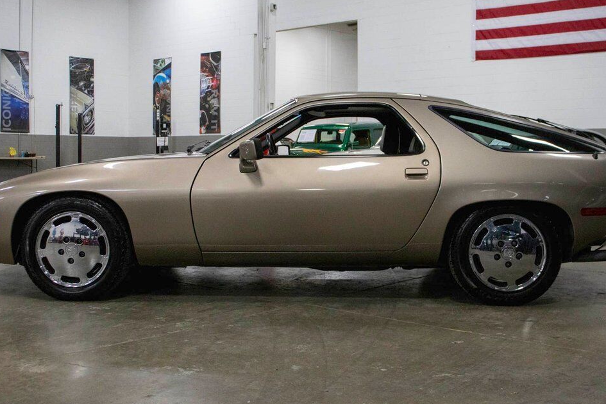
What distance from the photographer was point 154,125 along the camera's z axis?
19.7m

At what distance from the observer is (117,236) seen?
13.0 ft

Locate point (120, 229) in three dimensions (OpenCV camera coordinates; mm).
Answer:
(-1139, 173, 3957)

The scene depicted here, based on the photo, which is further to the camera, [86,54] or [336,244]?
[86,54]

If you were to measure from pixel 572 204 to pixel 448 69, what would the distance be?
10.1 m

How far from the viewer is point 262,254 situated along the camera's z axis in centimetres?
397

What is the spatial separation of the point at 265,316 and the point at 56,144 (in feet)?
53.8

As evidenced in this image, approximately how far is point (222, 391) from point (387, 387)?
0.67 m

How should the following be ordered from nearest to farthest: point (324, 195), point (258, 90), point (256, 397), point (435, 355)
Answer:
point (256, 397) → point (435, 355) → point (324, 195) → point (258, 90)

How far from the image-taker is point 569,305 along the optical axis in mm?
4139

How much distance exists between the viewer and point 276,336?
3.34 metres

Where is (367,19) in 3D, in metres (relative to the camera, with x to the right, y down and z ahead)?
(1.50, -4.28, 14.85)

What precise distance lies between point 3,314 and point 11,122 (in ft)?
51.6

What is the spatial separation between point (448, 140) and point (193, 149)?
5.79ft

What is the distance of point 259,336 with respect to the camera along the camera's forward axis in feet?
11.0

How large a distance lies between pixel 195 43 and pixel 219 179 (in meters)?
15.6

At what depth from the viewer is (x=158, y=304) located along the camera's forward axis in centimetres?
402

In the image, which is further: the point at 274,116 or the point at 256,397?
the point at 274,116

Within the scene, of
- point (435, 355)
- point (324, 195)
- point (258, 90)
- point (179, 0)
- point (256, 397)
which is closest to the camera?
point (256, 397)

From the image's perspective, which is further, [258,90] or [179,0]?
[179,0]

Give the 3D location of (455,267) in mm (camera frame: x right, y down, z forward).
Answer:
(943, 406, 3956)

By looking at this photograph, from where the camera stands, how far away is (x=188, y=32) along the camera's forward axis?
18.8m

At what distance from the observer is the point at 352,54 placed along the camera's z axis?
20395mm
